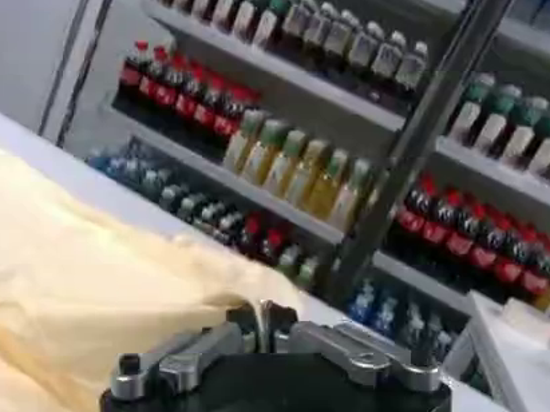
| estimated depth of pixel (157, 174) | 4.8 ft. |
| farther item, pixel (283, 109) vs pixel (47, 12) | Pixel (47, 12). |
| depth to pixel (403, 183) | 3.8 ft. |
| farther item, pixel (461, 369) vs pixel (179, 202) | Pixel (179, 202). |
